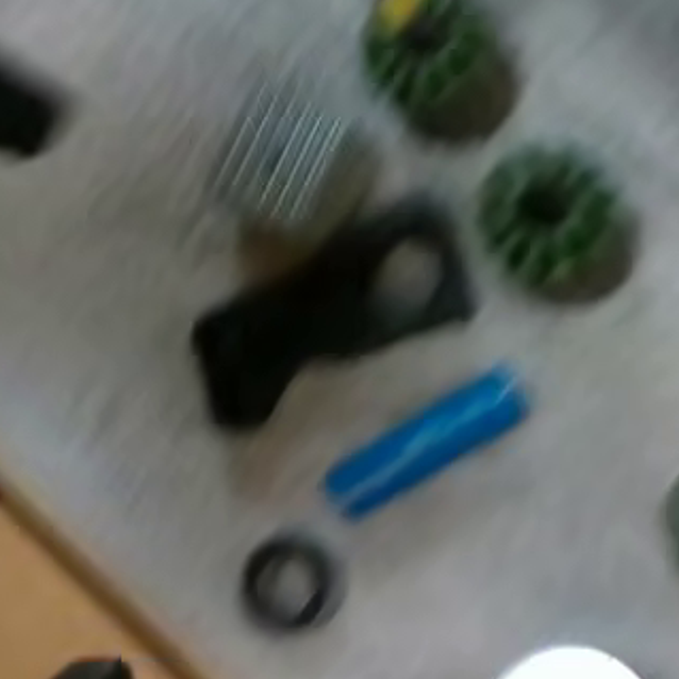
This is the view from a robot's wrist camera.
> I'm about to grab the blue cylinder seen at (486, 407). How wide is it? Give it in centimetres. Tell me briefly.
In reality, the blue cylinder seen at (486, 407) is 1.8cm wide.
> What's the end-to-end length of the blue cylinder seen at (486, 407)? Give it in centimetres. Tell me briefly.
Tip to tip, the blue cylinder seen at (486, 407) measures about 6.6cm.
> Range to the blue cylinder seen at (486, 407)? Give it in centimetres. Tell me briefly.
Relative to the camera, the blue cylinder seen at (486, 407) sits at a depth of 37.9cm.
